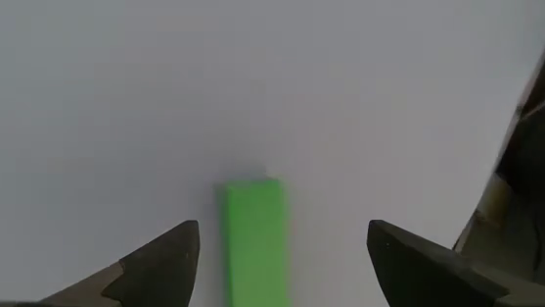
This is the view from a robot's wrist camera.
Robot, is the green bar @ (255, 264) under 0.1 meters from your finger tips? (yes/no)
Yes.
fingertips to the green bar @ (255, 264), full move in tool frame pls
Left: 0.009 meters, down: 0.030 meters, forward: 0.026 meters.
